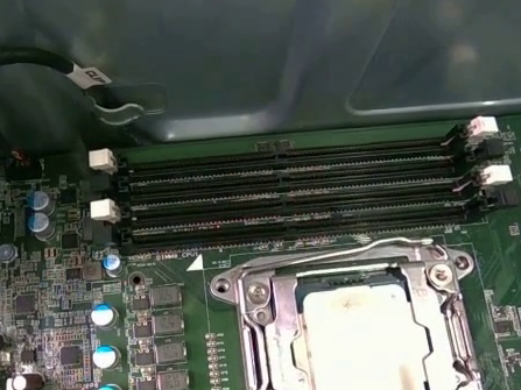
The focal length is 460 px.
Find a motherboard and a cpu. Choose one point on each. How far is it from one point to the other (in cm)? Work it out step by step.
Motherboard: pixel (181, 330), depth ~ 16.9 cm
Cpu: pixel (365, 352), depth ~ 16.5 cm
Difference across the image ~ 6.7 cm
Depth difference = 16.9 - 16.5 = 0.4 cm
Straight-line distance = sqrt(difference across the image**2 + depth difference**2) = sqrt(6.7**2 + 0.4**2) = 6.7 cm
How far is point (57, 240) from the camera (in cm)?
18.4
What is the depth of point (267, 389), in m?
0.166
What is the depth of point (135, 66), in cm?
15.3
